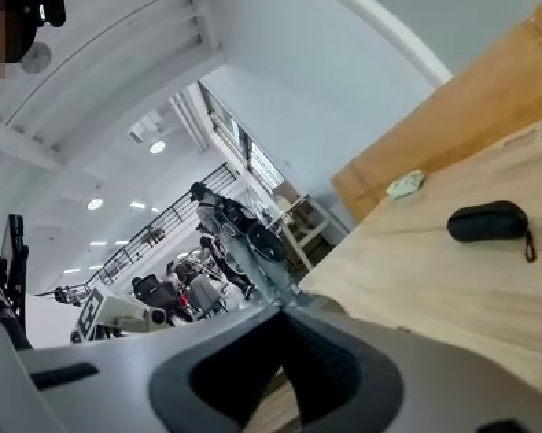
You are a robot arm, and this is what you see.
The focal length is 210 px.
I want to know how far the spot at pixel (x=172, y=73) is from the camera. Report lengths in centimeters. 158.1 centimeters
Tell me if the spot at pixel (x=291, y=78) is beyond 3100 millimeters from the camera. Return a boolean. false
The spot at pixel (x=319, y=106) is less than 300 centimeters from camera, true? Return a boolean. true
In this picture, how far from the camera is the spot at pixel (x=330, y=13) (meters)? 0.655 meters
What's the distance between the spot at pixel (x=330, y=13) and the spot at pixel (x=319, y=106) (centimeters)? 59.4 centimeters
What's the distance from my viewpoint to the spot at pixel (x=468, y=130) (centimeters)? 51.6 centimeters
